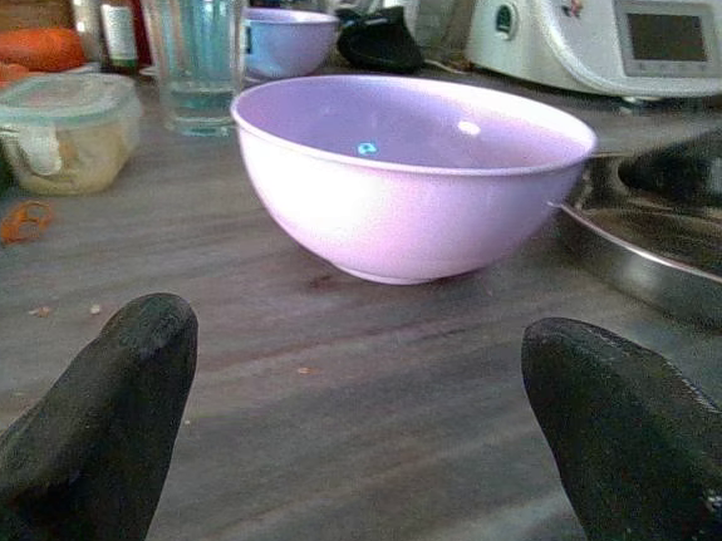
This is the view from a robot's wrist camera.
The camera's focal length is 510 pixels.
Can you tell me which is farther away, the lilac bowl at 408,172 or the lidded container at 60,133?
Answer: lidded container
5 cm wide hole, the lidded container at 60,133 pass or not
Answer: No
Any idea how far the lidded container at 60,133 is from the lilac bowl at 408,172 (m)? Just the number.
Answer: 0.186
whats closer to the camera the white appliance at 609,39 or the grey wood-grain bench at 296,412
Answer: grey wood-grain bench
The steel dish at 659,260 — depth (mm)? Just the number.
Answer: 204
